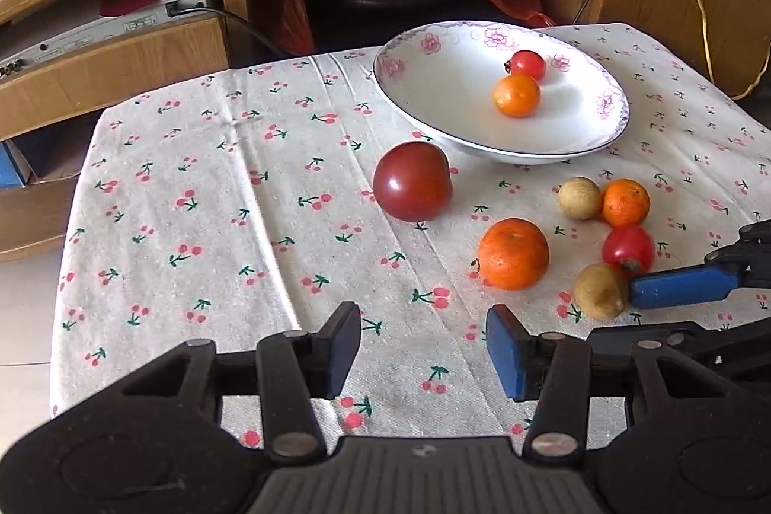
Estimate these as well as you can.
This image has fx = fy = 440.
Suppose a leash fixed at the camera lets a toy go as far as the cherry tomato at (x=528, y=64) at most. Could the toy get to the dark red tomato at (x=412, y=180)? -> yes
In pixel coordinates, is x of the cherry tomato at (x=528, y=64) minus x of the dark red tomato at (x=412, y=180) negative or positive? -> positive
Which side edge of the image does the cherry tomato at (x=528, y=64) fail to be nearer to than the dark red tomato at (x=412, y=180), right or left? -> left
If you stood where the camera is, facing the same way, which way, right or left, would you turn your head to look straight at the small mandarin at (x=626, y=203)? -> right
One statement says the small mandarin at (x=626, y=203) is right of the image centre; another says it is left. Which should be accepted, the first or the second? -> the first
